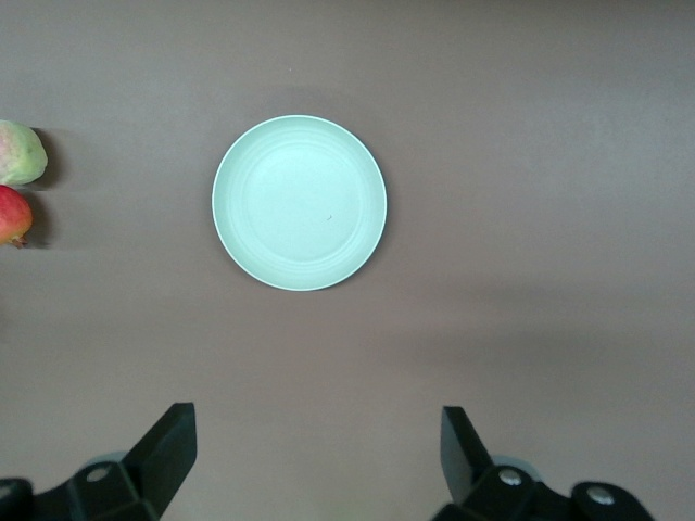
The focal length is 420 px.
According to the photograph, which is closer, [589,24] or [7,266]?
[589,24]

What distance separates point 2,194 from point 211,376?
1.170 ft

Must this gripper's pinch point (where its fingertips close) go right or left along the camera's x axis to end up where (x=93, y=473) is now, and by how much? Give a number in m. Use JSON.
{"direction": "left", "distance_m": 0.054}

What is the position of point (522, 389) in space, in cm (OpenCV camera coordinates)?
(25.3, 18.6, 61.3)

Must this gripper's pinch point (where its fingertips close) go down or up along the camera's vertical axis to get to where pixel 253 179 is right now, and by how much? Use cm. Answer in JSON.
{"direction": "up", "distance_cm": 16.9}

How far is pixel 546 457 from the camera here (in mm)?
631

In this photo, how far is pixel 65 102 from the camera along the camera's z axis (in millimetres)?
553

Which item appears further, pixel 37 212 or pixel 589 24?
pixel 37 212

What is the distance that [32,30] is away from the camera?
21.19 inches

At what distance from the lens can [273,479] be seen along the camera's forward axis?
647mm

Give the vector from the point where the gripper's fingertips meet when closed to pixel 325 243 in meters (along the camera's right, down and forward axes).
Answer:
(-0.023, -0.085, 0.408)

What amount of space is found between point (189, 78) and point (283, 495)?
0.623 metres

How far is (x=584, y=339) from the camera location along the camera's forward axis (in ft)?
1.962

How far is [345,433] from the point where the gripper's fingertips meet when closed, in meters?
0.507

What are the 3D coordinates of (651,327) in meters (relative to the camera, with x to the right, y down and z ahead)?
(0.429, 0.093, 0.594)

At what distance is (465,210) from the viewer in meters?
0.569

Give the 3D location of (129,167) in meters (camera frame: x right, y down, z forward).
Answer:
(-0.299, -0.128, 0.567)

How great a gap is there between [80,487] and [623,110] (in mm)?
662

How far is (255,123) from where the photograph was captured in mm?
553

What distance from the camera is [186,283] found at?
594 mm

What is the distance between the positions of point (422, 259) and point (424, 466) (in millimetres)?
320

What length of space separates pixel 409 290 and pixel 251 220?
0.780 ft

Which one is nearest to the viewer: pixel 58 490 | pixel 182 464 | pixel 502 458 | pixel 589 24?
pixel 58 490

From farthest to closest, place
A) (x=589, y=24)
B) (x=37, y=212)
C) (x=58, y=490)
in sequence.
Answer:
(x=37, y=212), (x=589, y=24), (x=58, y=490)

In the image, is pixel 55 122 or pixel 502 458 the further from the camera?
pixel 502 458

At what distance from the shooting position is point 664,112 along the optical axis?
0.543 m

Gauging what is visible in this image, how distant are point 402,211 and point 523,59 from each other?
247 millimetres
